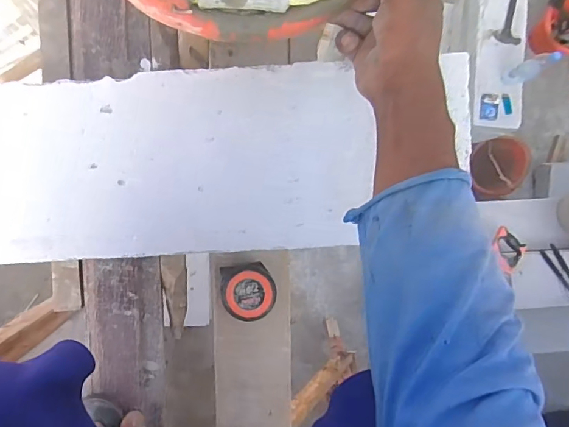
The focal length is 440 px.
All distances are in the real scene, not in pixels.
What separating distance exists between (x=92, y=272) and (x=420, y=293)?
409 mm

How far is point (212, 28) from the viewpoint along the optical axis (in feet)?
1.21

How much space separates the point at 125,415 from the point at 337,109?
1.494 feet

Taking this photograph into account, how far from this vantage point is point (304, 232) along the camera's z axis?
0.48m

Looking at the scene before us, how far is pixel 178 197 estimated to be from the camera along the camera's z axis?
18.16 inches

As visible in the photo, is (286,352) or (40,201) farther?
(286,352)

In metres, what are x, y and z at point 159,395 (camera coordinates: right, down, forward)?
(-0.172, 0.245, 0.574)

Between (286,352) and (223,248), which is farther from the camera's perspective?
(286,352)

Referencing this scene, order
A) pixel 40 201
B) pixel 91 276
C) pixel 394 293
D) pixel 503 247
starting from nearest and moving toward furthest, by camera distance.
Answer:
1. pixel 394 293
2. pixel 40 201
3. pixel 91 276
4. pixel 503 247

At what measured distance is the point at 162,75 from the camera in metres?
0.45

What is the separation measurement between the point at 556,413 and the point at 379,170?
156.3 centimetres

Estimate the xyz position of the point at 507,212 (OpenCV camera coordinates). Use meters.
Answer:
(0.759, -0.003, 1.725)

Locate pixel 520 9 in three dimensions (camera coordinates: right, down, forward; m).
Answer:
(0.758, -0.679, 1.652)

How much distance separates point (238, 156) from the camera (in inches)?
18.36

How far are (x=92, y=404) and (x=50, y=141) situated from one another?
332 millimetres

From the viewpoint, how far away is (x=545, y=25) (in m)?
1.92

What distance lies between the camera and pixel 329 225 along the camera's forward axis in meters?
0.48

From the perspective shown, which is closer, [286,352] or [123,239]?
[123,239]

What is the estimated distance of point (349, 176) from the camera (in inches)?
18.74

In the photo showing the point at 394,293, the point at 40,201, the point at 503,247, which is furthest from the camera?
the point at 503,247

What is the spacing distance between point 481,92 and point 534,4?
0.59 metres

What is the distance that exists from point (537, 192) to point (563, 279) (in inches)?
17.30

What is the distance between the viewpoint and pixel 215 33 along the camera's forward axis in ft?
1.22
